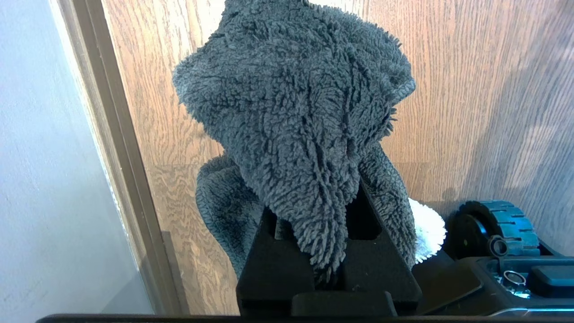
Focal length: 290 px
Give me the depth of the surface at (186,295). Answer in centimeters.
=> 65.7 cm.
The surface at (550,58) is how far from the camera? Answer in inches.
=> 17.2 in.
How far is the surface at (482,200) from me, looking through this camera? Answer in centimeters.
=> 54.7 cm.
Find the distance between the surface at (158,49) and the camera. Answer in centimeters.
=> 42.9 cm.
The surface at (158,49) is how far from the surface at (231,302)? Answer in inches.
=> 21.2 in.
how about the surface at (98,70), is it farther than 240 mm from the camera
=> Yes.
